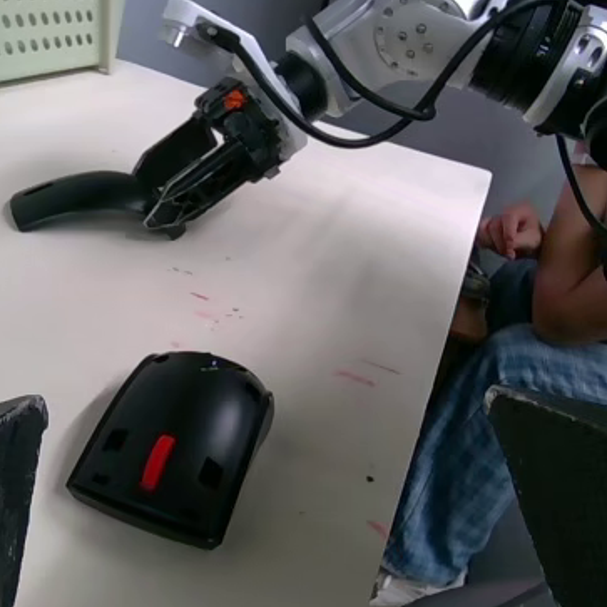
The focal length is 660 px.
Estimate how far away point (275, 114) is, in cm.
39.0
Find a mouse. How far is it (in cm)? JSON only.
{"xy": [163, 465], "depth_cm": 22.4}
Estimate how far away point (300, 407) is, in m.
0.30
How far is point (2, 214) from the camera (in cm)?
40.7
